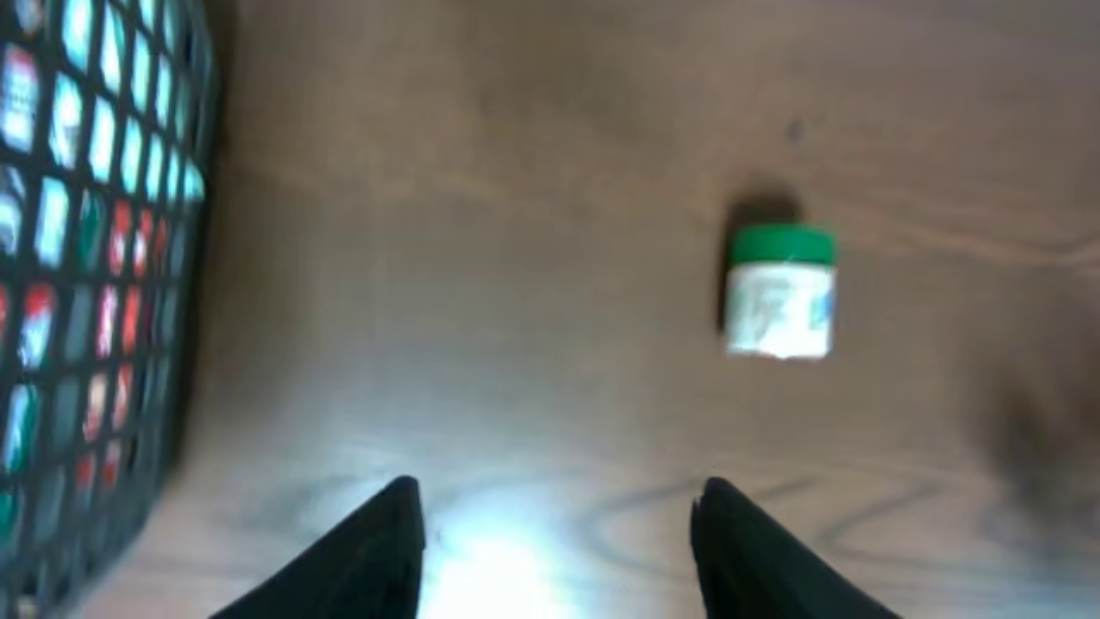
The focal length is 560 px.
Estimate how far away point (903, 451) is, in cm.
43.2
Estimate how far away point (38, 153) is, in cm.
18.0
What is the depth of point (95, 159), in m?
0.211
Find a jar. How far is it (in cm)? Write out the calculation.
Position in the image: (781, 277)
Opposite edges: (776, 356), (783, 224)
Apparent span = sqrt((783 - 776)^2 + (356 - 224)^2) = 132 px
Real span: about 8.3 cm
Depth = focal length * real span / apparent span = 560 * 8.3 / 132 = 35.2 cm
